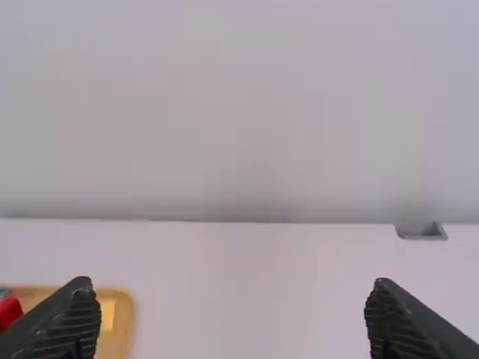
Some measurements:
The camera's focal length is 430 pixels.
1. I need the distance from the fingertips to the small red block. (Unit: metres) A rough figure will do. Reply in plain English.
From the end effector fingertips to the small red block it is 0.44m.
